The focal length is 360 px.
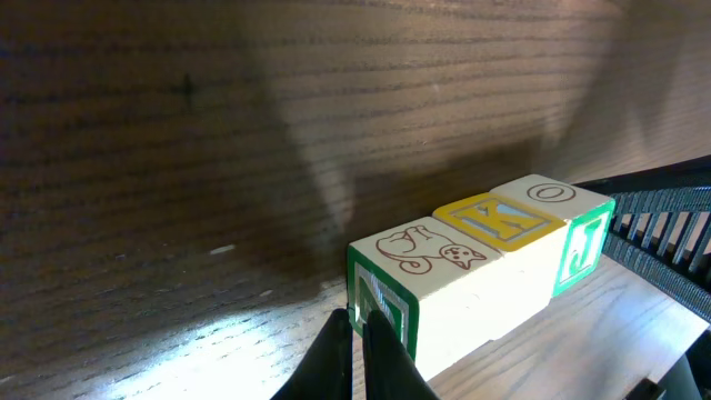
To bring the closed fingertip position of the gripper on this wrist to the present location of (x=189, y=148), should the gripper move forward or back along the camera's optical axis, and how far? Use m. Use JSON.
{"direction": "back", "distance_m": 0.023}

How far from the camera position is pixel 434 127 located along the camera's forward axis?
107 mm

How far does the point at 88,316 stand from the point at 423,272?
0.072 m

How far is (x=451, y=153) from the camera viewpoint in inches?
4.51

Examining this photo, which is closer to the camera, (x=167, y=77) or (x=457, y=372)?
(x=167, y=77)

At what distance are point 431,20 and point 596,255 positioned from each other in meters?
0.098

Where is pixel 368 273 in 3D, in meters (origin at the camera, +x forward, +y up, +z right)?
(0.096, -0.019, 0.003)

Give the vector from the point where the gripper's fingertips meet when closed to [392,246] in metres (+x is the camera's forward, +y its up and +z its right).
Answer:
(0.004, 0.021, 0.010)

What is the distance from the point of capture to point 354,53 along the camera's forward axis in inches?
3.35

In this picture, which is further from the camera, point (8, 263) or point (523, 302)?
point (523, 302)

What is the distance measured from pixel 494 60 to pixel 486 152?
0.030m

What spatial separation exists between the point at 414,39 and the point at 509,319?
8.3cm

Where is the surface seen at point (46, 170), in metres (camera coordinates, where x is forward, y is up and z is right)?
(0.060, 0.005, -0.053)

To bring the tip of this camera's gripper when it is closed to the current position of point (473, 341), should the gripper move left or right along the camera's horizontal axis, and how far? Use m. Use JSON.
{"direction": "right", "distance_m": 0.032}

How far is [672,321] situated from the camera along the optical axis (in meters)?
0.417

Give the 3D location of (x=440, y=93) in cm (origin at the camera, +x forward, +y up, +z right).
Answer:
(10.4, 3.1, 2.4)

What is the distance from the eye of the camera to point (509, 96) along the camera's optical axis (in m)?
0.121

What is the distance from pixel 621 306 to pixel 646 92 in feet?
0.590

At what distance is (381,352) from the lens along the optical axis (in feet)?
0.226

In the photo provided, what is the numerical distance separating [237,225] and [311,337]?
45 mm

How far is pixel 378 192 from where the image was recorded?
0.103 meters

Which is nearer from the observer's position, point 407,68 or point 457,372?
point 407,68

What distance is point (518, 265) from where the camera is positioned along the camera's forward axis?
0.098 metres

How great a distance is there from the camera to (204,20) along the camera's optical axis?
0.066 m

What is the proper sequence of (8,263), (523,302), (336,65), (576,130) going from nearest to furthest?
(8,263)
(336,65)
(523,302)
(576,130)

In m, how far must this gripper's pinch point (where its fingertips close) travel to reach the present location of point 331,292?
0.014

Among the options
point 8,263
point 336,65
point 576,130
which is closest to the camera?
point 8,263
